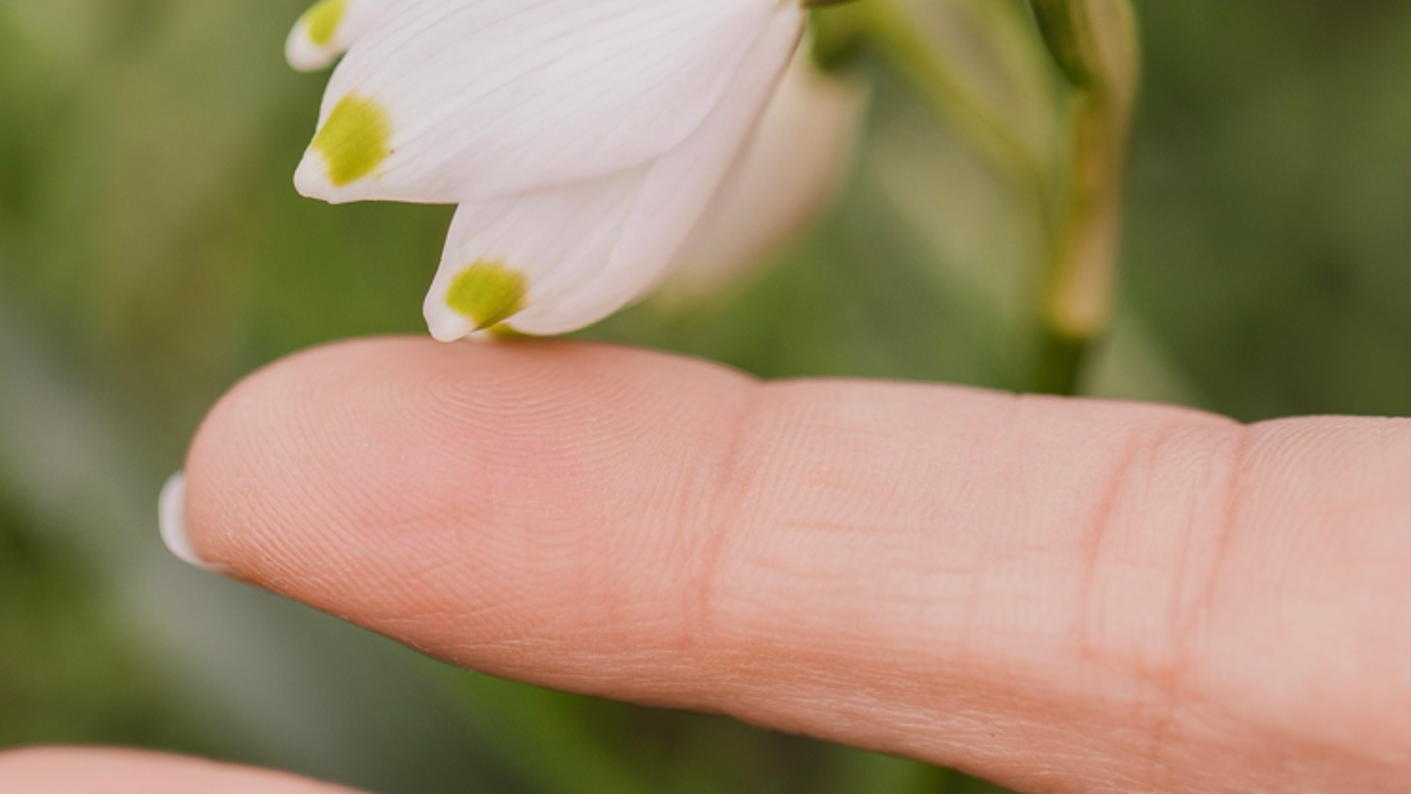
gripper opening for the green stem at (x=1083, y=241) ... 0.3 centimetres
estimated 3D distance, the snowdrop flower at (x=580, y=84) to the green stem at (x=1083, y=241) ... 2.8 centimetres
